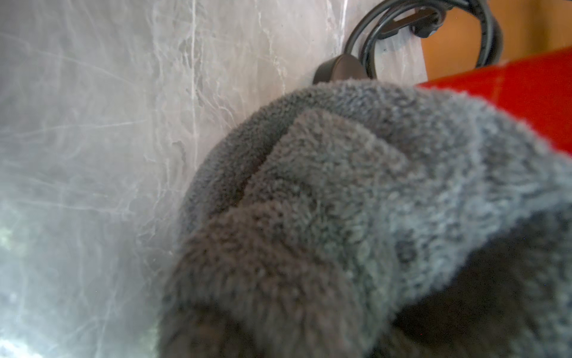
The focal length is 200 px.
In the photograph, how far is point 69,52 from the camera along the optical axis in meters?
0.08

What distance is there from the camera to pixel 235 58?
119 millimetres

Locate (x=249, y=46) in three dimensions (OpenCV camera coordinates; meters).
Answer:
(-0.019, -0.074, 0.125)

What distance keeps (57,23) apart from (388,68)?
0.28 metres

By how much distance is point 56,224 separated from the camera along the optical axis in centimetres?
7.5

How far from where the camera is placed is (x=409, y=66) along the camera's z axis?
0.28m

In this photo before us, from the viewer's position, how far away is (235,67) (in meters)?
0.12

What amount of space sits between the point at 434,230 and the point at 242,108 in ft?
0.35

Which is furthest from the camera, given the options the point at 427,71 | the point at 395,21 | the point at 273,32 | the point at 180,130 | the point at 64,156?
the point at 427,71

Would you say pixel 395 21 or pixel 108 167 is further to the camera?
pixel 395 21

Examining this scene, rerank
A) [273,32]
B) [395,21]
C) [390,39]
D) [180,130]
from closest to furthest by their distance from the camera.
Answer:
[180,130]
[273,32]
[395,21]
[390,39]

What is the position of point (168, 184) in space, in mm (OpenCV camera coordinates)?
(-55, 4, 98)

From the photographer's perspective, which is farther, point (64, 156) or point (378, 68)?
point (378, 68)

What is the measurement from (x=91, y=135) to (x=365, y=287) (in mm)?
114

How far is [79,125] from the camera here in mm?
79

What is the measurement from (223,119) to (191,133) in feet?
0.07

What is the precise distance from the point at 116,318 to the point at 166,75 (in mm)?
105

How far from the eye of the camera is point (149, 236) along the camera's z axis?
94mm

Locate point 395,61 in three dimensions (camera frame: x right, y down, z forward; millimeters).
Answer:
(146, -134, 253)

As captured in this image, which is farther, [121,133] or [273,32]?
[273,32]

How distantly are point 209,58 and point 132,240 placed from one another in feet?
0.30

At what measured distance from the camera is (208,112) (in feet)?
0.36

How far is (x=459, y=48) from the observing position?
0.31 m
